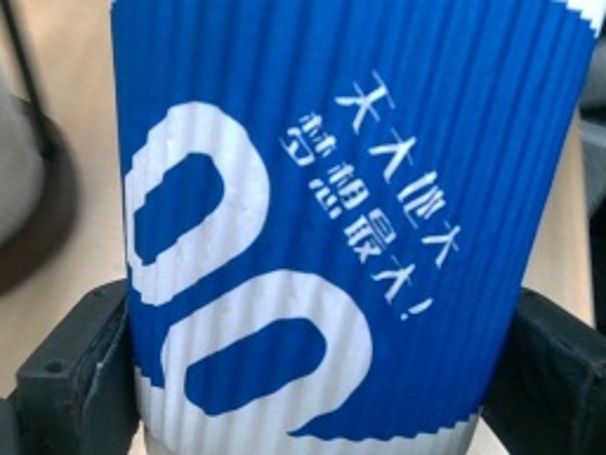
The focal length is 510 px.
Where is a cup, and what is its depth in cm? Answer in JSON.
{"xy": [345, 126], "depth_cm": 5.2}
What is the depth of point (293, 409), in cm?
6.5
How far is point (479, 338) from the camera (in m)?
0.066
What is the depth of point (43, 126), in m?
0.191
